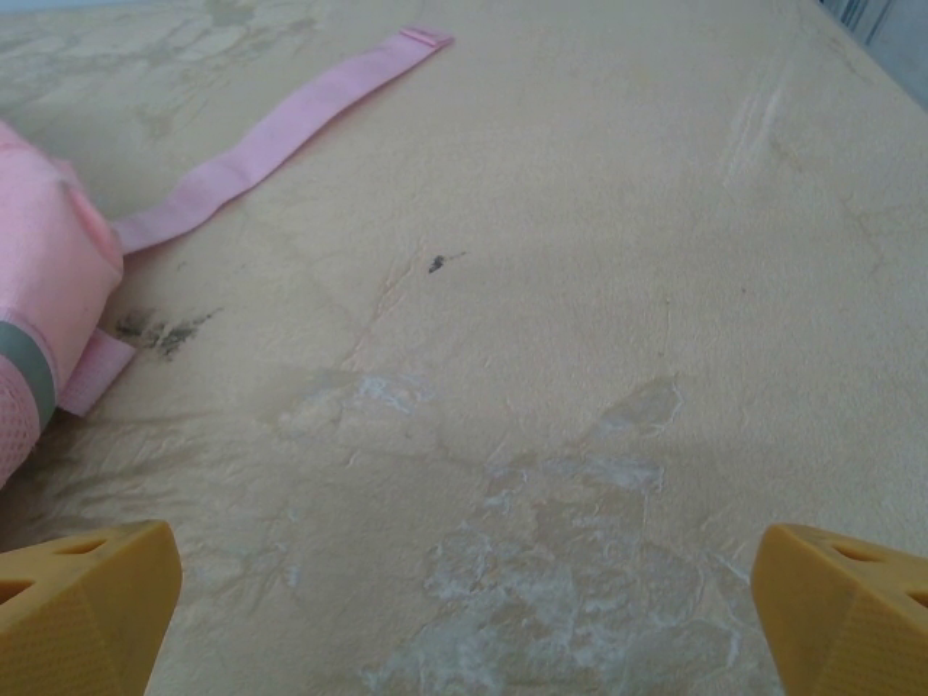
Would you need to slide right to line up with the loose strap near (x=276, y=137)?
no

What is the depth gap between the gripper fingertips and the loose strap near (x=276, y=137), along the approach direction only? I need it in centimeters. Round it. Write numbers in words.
twenty centimetres

